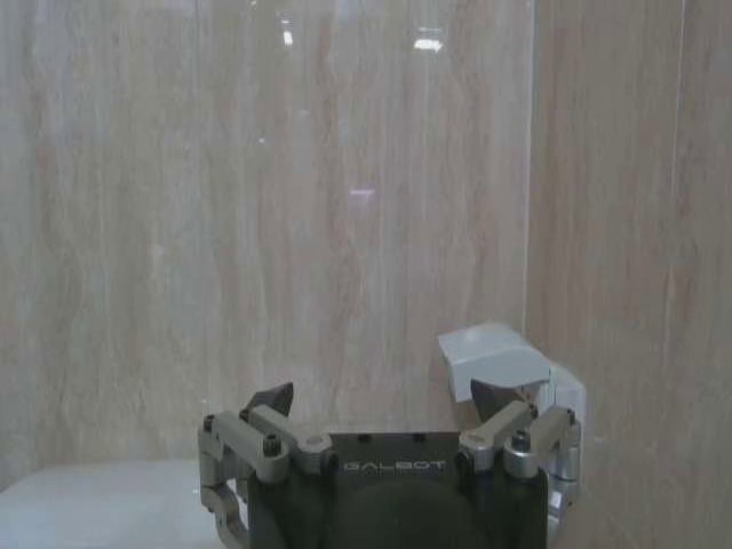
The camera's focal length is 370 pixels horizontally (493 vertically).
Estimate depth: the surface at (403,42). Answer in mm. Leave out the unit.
484
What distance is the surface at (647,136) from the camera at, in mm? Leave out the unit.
302
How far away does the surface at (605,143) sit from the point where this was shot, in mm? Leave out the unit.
351
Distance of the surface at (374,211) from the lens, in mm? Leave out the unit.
506
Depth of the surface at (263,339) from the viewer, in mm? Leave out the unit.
521
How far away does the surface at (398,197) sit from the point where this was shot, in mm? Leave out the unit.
505
